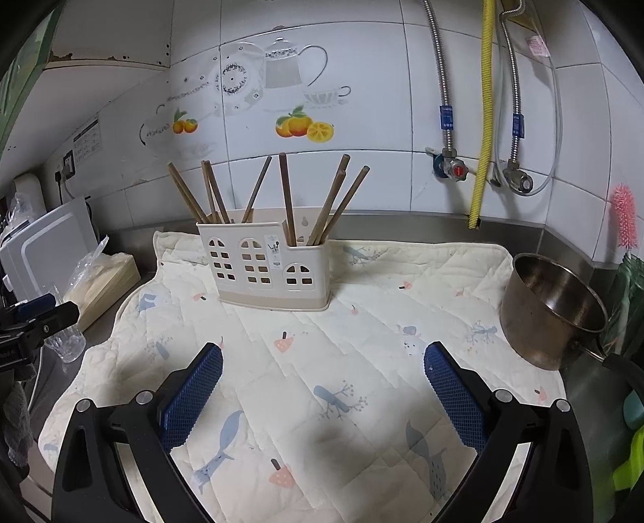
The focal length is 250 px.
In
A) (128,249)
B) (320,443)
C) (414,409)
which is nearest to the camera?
(320,443)

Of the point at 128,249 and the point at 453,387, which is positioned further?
the point at 128,249

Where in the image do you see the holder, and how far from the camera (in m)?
[265, 269], 0.349 m

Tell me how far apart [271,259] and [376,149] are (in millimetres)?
251

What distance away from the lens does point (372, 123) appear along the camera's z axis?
1.194 ft

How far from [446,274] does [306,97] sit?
1.280 ft

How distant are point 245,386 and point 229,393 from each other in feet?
0.07

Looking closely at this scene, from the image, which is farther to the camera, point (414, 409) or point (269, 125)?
point (269, 125)

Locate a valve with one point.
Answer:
(457, 169)

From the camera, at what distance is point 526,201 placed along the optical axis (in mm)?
367

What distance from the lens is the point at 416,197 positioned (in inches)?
16.26

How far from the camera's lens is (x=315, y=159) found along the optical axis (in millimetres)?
407

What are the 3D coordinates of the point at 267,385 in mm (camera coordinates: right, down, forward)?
(-62, 141, 255)

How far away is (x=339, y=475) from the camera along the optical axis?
0.521 feet

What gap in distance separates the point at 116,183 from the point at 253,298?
0.51 m

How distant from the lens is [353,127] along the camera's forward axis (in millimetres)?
372

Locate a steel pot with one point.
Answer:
(550, 311)

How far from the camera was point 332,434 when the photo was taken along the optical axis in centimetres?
19.8

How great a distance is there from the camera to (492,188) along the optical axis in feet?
1.23

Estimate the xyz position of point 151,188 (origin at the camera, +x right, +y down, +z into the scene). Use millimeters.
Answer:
(-394, -176, 465)
